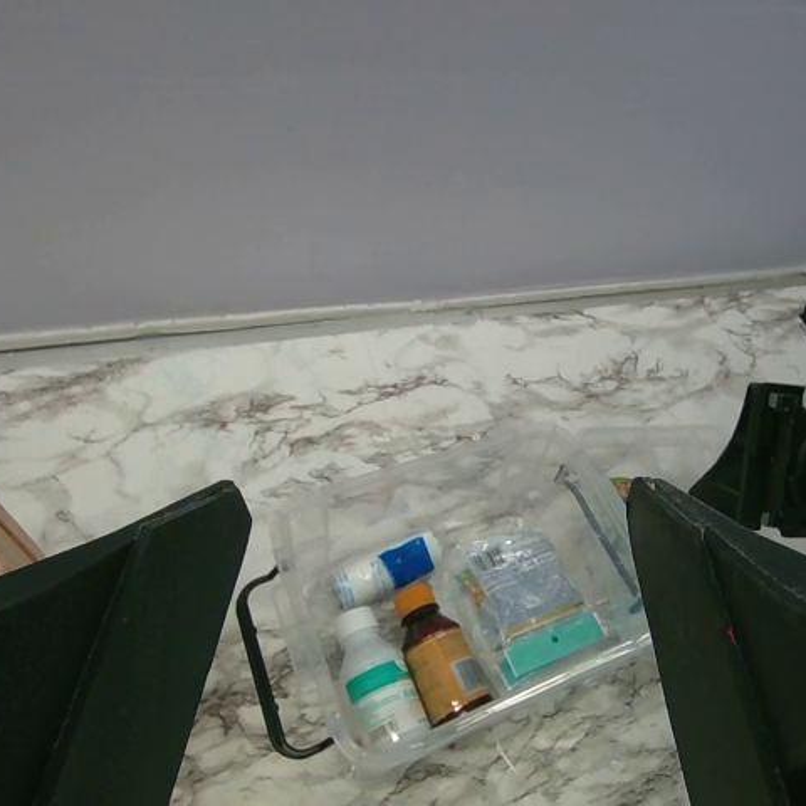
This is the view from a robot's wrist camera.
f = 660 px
To keep the black handle in view, which half of the photo should you cover, the right or left? Answer in JSON.
=> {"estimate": "right"}
Which edge of the image, right or left, should be trimmed inward to remove the brown bottle at <449, 675> while keeping the black handle? Answer in JSON.
=> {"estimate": "right"}
